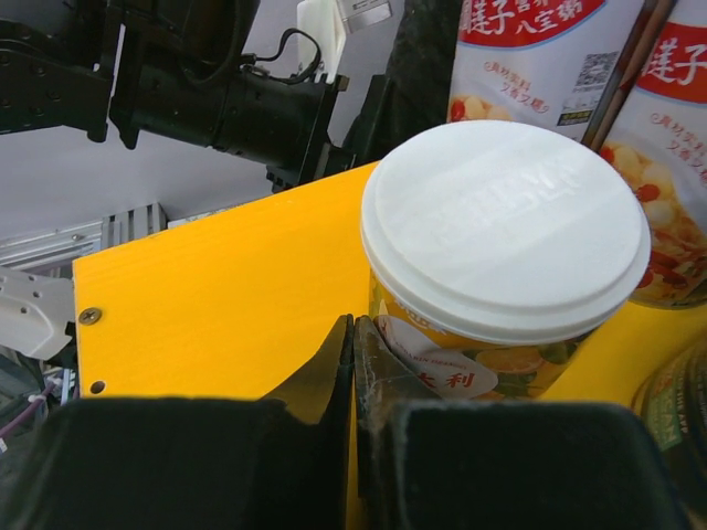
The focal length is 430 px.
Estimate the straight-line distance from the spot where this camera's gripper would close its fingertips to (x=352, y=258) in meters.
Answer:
0.04

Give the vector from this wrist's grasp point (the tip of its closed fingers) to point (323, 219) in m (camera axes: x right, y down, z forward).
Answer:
(-0.015, -0.042, 0.049)

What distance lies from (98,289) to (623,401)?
0.20 metres

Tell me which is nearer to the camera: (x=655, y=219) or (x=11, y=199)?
(x=655, y=219)

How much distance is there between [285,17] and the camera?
1.825ft

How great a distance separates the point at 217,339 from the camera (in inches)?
6.42

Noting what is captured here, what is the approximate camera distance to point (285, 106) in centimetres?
27.9

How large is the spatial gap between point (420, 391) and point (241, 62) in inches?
9.45

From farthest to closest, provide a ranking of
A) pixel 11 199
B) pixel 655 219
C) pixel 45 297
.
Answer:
pixel 11 199
pixel 45 297
pixel 655 219

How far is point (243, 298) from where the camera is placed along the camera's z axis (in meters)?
0.17

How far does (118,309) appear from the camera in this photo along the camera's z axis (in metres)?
0.17

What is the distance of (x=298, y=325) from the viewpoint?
0.543ft

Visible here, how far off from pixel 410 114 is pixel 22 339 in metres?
0.44

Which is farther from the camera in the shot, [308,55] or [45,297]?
[45,297]

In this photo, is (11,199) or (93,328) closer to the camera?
(93,328)

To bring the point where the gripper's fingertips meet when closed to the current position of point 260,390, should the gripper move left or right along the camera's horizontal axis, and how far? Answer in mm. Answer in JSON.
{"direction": "left", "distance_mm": 33}

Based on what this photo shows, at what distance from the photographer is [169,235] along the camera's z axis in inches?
7.73

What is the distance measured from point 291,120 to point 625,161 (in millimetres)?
202

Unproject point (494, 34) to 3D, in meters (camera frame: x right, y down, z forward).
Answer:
(0.046, -0.079, 0.144)

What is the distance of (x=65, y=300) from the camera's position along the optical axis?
1.296ft

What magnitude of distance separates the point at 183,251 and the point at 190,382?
0.06 m

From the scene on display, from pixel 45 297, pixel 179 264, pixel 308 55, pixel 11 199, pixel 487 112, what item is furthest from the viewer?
pixel 11 199

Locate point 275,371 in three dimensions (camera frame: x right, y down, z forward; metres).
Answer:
(-0.029, 0.036, 0.154)

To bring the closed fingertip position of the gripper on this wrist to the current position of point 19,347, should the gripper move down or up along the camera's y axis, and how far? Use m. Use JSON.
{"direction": "down", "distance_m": 0.049}

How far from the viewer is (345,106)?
68.5 centimetres

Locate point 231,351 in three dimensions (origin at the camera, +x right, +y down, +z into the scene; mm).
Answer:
(-47, 30, 160)

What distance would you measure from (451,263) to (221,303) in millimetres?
115
